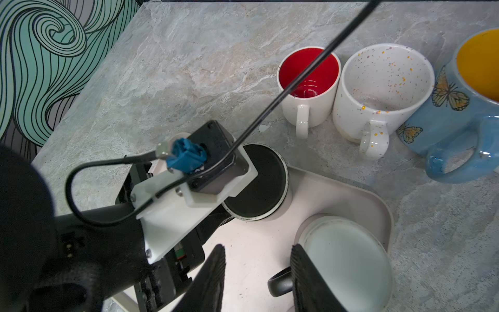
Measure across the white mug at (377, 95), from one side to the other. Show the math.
Physical span ≈ 8.7 cm
Edge pixels: (343, 68), (407, 118)
Span in the image = sqrt((407 - 343)^2 + (118 - 68)^2) = 81 px
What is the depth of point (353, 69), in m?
0.227
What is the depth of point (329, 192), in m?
0.254
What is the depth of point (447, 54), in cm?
28.2
